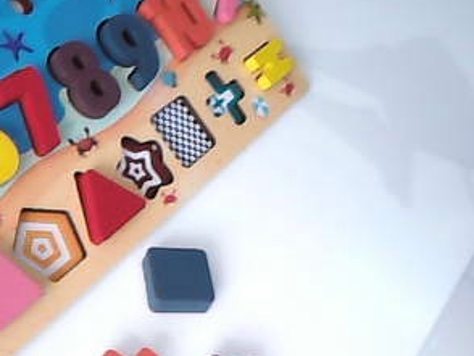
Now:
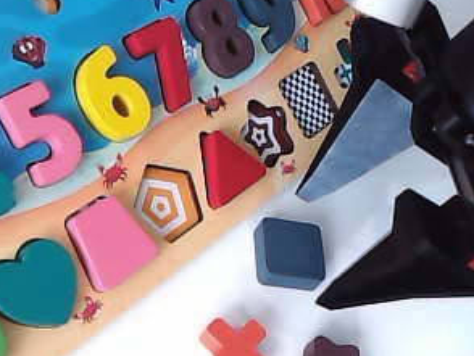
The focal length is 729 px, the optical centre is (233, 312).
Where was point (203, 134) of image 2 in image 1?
[78, 174]
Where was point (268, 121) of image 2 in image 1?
[145, 155]
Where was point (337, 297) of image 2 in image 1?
moved
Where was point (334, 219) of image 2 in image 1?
[220, 242]
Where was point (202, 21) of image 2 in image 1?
[64, 67]
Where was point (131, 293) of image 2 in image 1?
[18, 336]
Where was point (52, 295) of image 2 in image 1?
out of view
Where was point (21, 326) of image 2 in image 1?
out of view
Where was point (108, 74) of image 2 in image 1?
out of view
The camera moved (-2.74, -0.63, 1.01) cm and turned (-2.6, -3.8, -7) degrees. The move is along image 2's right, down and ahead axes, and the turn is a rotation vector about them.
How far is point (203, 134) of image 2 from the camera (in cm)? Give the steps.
Same point in image 1: (78, 174)
Lens distortion: small
Corrected for the turn = (78, 174) rotated by (2.6, 3.8, 7) degrees = (146, 126)
Shift in x = 146 - 203 = -57 px
Pixels from centre = 146 - 233 = -87 px
Depth = (focal length * move right - pixels from centre * move ahead) / shift = (729 * (-2.74) - (-87) * 1.01) / (-57) = (-1997.46 - (-87.87)) / (-57) = -1909.59 / (-57) = 33.5 cm
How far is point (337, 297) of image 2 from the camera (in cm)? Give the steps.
Same point in image 1: it moved, so can't triangulate
Depth ≈ 30.8 cm
